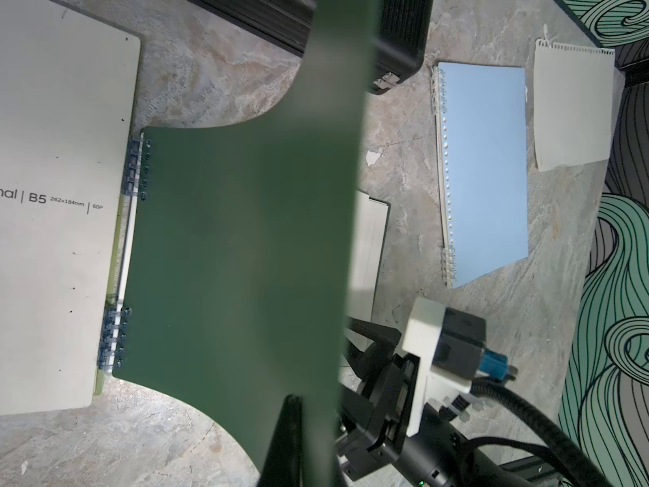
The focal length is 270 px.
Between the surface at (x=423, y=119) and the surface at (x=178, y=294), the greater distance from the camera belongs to the surface at (x=423, y=119).
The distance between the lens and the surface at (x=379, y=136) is 31.4 cm.
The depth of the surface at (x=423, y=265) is 36.1 cm.
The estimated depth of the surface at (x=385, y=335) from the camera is 27.3 cm.
